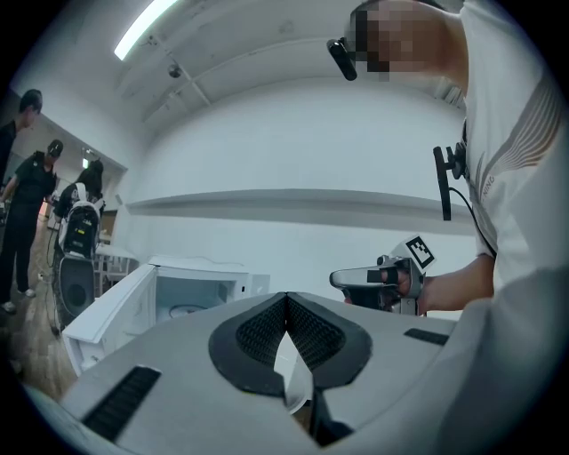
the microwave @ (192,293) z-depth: 20.7 in
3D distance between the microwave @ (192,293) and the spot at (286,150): 38.7 in
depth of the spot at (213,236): 39.0 in
